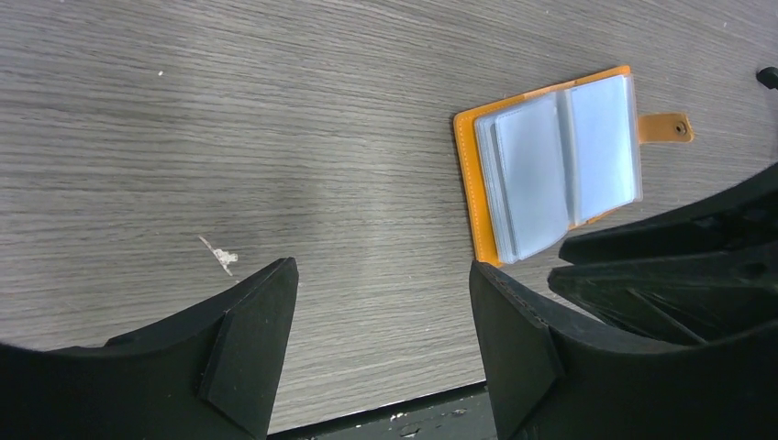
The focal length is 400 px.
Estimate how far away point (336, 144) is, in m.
0.201
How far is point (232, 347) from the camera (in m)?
0.089
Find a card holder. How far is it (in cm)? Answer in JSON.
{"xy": [550, 165], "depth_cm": 25.6}
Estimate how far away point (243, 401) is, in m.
0.097
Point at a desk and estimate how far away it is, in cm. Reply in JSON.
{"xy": [276, 137], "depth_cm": 18.7}
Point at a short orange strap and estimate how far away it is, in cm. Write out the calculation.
Position in the image: (662, 128)
Opposite edges: (665, 113), (666, 142)
Size in pixels = √((666 − 665)² + (142 − 113)²) = 29 px
Real size ≈ 2.1 cm
Distance from the camera = focal length × real size ÷ size in pixels = 400 × 2.1 ÷ 29 = 29.0 cm
